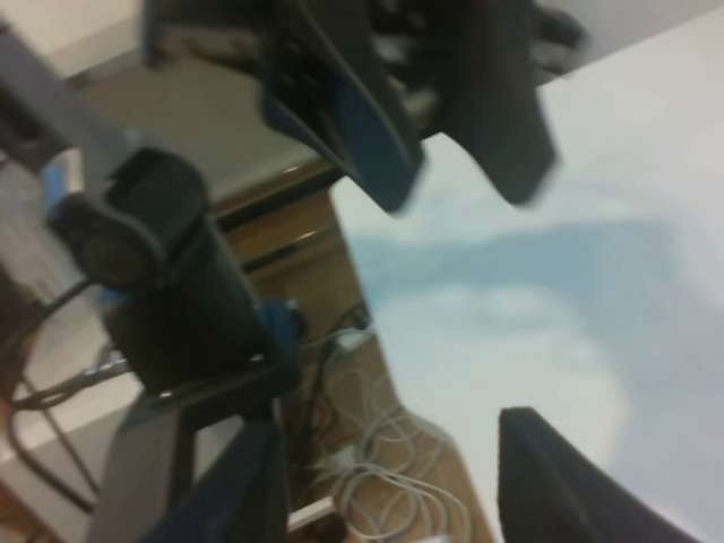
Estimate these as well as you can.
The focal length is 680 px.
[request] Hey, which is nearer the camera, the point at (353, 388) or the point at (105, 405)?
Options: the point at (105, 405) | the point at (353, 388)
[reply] the point at (105, 405)
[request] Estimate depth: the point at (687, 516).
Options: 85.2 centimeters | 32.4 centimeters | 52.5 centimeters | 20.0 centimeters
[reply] 32.4 centimeters
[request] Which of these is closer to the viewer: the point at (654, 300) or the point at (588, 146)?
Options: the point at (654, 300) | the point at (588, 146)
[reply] the point at (654, 300)
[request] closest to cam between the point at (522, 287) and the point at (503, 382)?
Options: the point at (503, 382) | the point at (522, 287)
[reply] the point at (503, 382)
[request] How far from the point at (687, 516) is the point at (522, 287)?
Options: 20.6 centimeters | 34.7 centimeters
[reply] 20.6 centimeters
